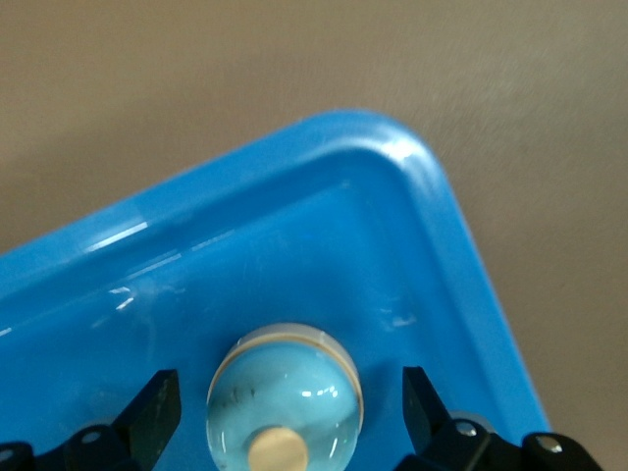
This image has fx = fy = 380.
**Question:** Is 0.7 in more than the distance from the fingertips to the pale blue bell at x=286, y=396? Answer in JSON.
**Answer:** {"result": false}

